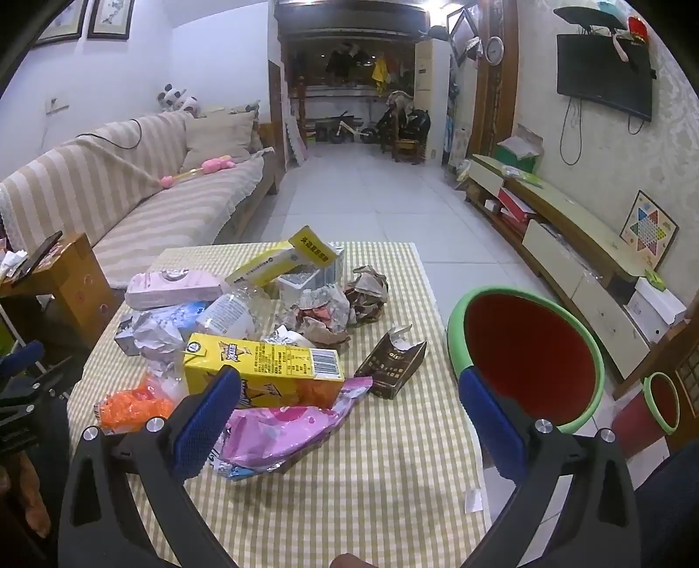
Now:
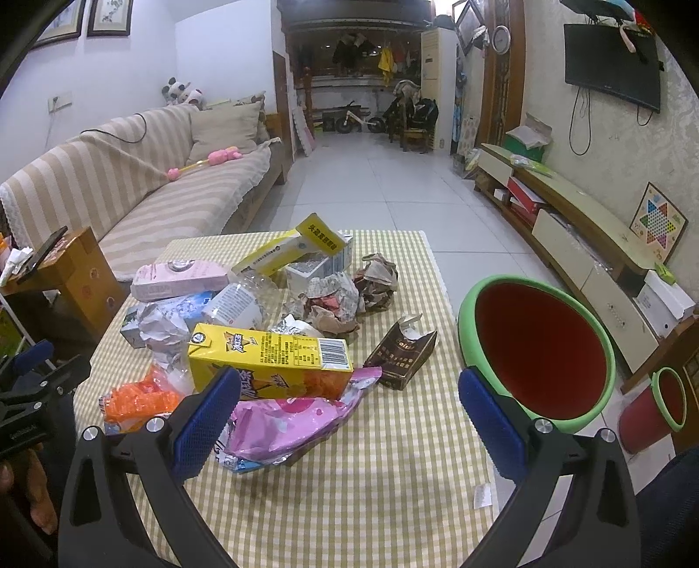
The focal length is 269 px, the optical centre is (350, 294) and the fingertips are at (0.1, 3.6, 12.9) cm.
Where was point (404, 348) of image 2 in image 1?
[394, 358]
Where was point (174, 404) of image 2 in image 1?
[169, 410]
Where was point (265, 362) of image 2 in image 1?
[259, 371]
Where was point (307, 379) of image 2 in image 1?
[300, 388]
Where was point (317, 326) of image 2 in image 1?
[309, 337]
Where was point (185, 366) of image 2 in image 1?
[179, 374]
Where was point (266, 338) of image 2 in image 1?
[260, 348]
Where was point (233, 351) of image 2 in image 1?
[228, 360]
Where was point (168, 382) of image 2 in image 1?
[162, 391]
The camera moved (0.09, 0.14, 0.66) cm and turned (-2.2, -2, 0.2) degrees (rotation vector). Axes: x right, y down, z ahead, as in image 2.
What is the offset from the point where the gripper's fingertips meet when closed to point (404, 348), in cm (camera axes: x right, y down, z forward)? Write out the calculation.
Match in image 1: (394, 358)
Lens distortion: small
Without the rotation = (394, 358) rotated by (2.2, 2, -0.2) degrees = (403, 347)
Shift in x = 403 - 404 = -1 px, too small to triangulate
Depth by eye ~ 28.2 cm
Right of the camera ~ 5.8 cm
Down from the camera ~ 5.8 cm
From the fingertips = (right, down, depth) - fingertips = (5.8, 5.8, 28.2) - (0.1, 3.6, 12.9) = (5.7, 2.2, 15.3) cm
Would the fingertips close on that exact spot? no
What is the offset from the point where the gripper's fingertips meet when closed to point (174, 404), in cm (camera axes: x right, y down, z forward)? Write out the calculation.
Match in image 1: (169, 410)
Lens distortion: too large to triangulate
Depth by eye ~ 20.3 cm
Right of the camera ~ -17.1 cm
Down from the camera ~ 10.8 cm
From the fingertips = (right, down, depth) - fingertips = (-17.1, 10.8, 20.3) - (0.1, 3.6, 12.9) = (-17.2, 7.2, 7.4) cm
Would the fingertips close on that exact spot? no
